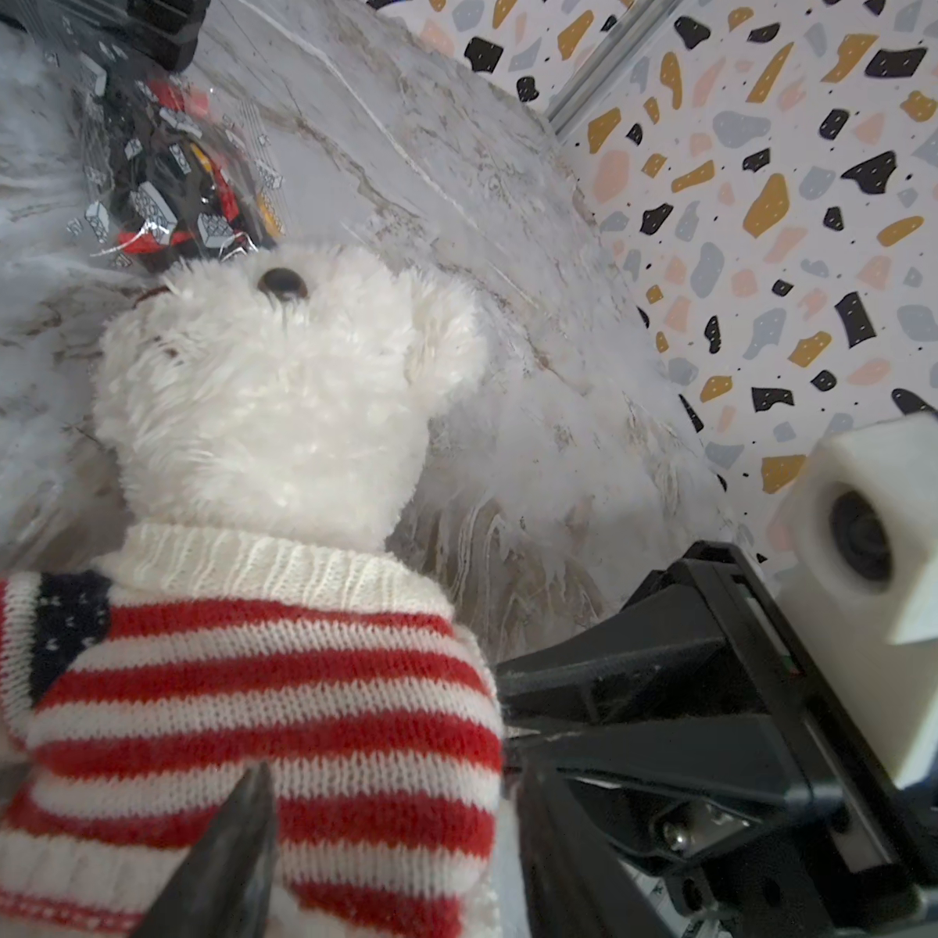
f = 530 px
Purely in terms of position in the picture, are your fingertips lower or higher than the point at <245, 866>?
Higher.

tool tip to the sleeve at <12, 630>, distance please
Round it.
11 cm.

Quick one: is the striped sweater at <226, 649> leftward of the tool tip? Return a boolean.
True

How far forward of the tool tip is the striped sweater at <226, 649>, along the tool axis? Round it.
4 cm.

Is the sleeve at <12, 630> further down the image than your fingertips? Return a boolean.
False.

